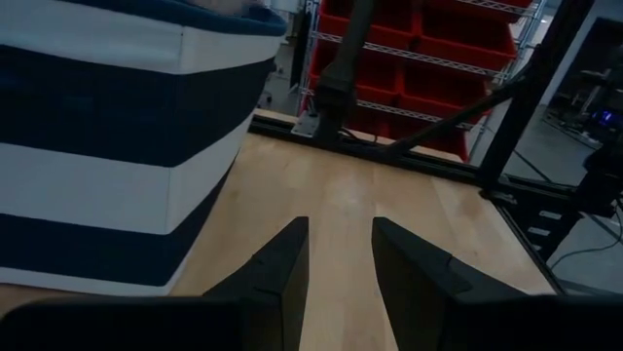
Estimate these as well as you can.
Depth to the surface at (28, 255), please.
That's 25.9 cm.
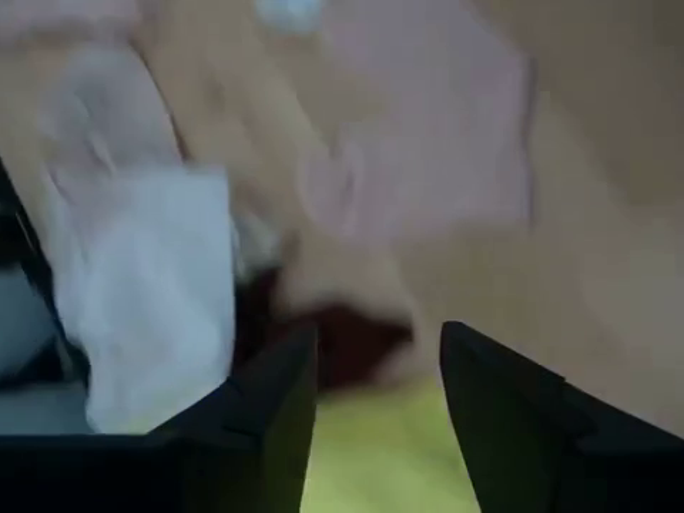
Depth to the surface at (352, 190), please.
That's 30.3 cm.
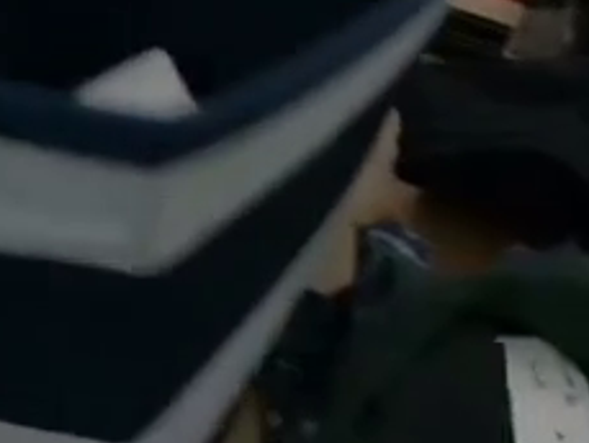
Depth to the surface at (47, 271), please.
That's 17.4 cm.
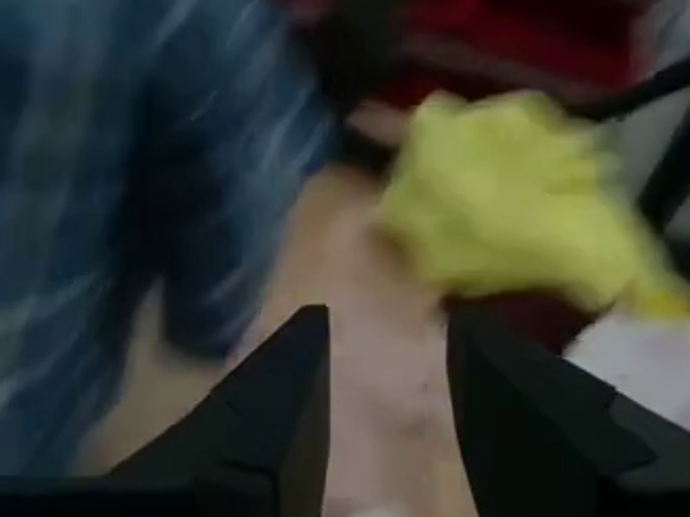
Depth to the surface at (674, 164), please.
That's 68.8 cm.
